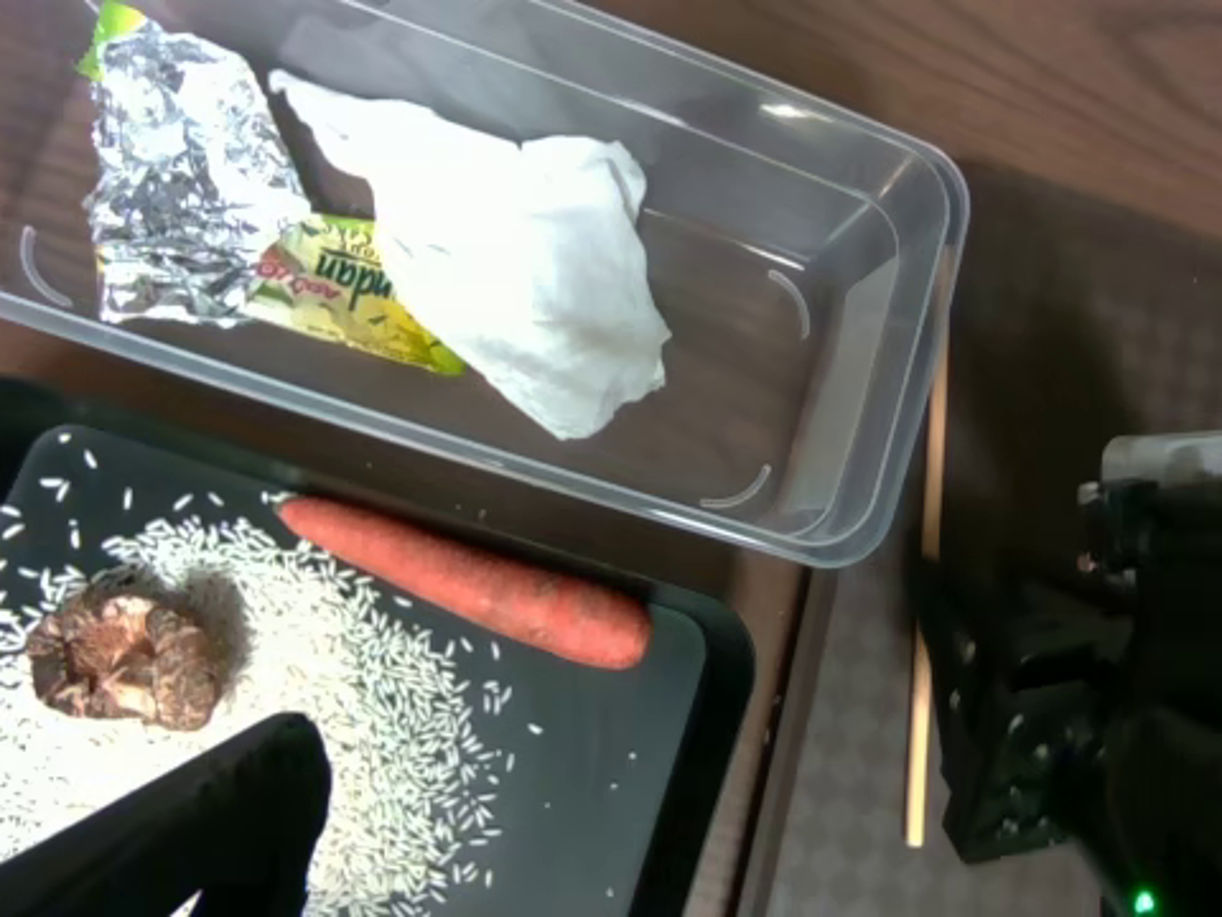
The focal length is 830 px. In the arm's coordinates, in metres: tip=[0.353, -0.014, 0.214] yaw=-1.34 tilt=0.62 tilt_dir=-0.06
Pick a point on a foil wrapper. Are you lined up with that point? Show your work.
Foil wrapper: at (197, 199)
Spot straight below the gripper: (605, 630)
Gap right in the image ≈ -0.144 m
Gap up in the image ≈ 0.145 m
Image right, in the arm's axes = (cos(yaw), sin(yaw)) = (cos(-1.34), sin(-1.34)) = (0.229, -0.973)
Image up, in the arm's axes = (-sin(yaw), cos(yaw)) = (0.973, 0.229)
Move = gap right × image right + gap up × image up = -0.144 × (0.229, -0.973) + 0.145 × (0.973, 0.229) = (0.108, 0.173) m
New position = tip + move = (0.353, -0.014) + (0.108, 0.173) = (0.461, 0.159) m
Distance to move = √(0.108² + 0.173²) = 0.204 m
Lined up (within 0.02 m)? 0.204 ≥ 0.02, so no
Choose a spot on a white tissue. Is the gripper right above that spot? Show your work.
White tissue: at (507, 245)
Spot straight below the gripper: (605, 630)
Gap right in the image ≈ -0.039 m
Gap up in the image ≈ 0.132 m
Image right, in the arm's axes = (cos(yaw), sin(yaw)) = (cos(-1.34), sin(-1.34)) = (0.229, -0.973)
Image up, in the arm's axes = (-sin(yaw), cos(yaw)) = (0.973, 0.229)
Move = gap right × image right + gap up × image up = -0.039 × (0.229, -0.973) + 0.132 × (0.973, 0.229) = (0.120, 0.068) m
New position = tip + move = (0.353, -0.014) + (0.120, 0.068) = (0.473, 0.054) m
Distance to move = √(0.120² + 0.068²) = 0.138 m
Lined up (within 0.02 m)? 0.138 ≥ 0.02, so no
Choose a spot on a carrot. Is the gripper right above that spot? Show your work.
Carrot: at (548, 610)
Spot straight below the gripper: (605, 630)
Gap right in the image ≈ -0.020 m
Gap up in the image ≈ 0.007 m
Image right, in the arm's axes = (cos(yaw), sin(yaw)) = (cos(-1.34), sin(-1.34)) = (0.229, -0.973)
Image up, in the arm's axes = (-sin(yaw), cos(yaw)) = (0.973, 0.229)
Move = gap right × image right + gap up × image up = -0.020 × (0.229, -0.973) + 0.007 × (0.973, 0.229) = (0.002, 0.021) m
New position = tip + move = (0.353, -0.014) + (0.002, 0.021) = (0.355, 0.007) m
Distance to move = √(0.002² + 0.021²) = 0.021 m
Lined up (within 0.02 m)? 0.021 ≥ 0.02, so no
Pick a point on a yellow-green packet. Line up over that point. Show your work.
Yellow-green packet: at (322, 294)
Spot straight below the gripper: (605, 630)
Gap right in the image ≈ -0.102 m
Gap up in the image ≈ 0.115 m
Image right, in the arm's axes = (cos(yaw), sin(yaw)) = (cos(-1.34), sin(-1.34)) = (0.229, -0.973)
Image up, in the arm's axes = (-sin(yaw), cos(yaw)) = (0.973, 0.229)
Move = gap right × image right + gap up × image up = -0.102 × (0.229, -0.973) + 0.115 × (0.973, 0.229) = (0.089, 0.126) m
New position = tip + move = (0.353, -0.014) + (0.089, 0.126) = (0.442, 0.112) m
Distance to move = √(0.089² + 0.126²) = 0.154 m
Lined up to begin with (within 0.02 m)? 0.154 ≥ 0.02, so no
